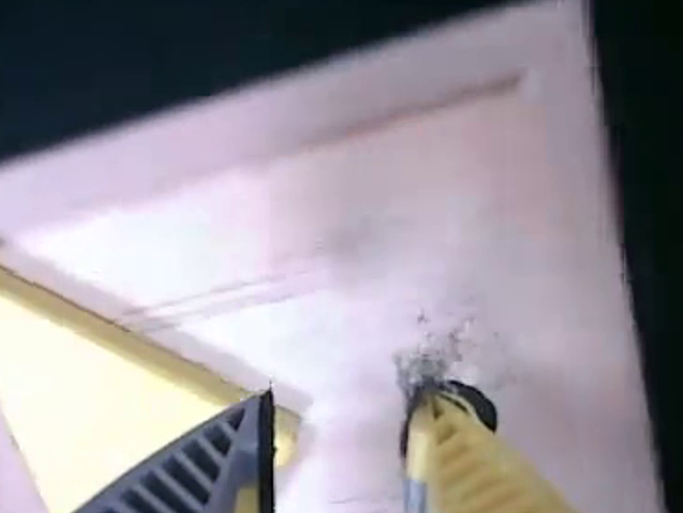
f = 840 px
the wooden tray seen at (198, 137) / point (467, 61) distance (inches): 1.6
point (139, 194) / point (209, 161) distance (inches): 0.5
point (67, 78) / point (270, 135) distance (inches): 1.2
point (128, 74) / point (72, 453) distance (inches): 2.6
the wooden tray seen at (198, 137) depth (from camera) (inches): 5.0
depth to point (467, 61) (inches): 4.9
